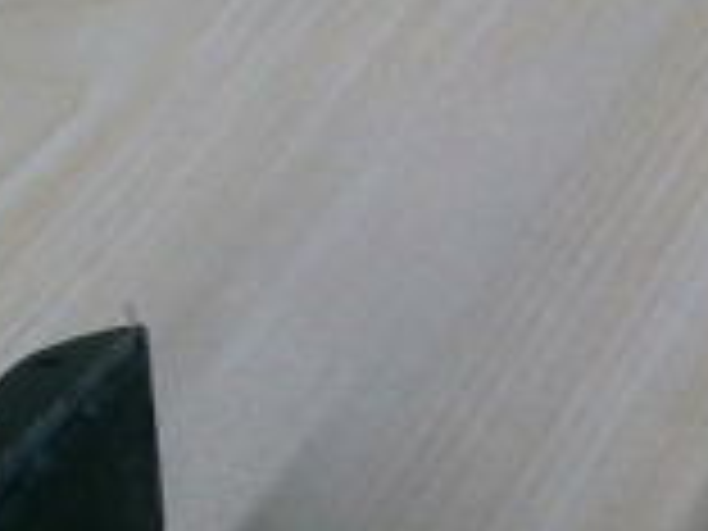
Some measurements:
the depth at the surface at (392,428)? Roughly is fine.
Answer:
Roughly 122 millimeters.
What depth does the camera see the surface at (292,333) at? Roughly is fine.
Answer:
130 millimeters.
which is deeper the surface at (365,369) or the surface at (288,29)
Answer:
The farther one is the surface at (288,29).
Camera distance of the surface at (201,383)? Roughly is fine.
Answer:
The depth is 127 millimeters.
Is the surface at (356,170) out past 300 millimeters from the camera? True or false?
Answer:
False
